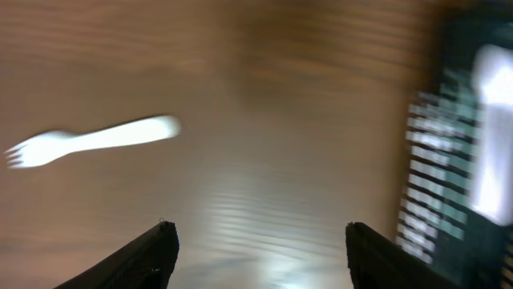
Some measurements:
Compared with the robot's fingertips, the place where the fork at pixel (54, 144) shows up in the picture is higher.
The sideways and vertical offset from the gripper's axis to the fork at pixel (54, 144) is 20.3 centimetres to the left and 4.0 centimetres down.
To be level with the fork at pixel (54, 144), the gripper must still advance 16.0 centimetres.
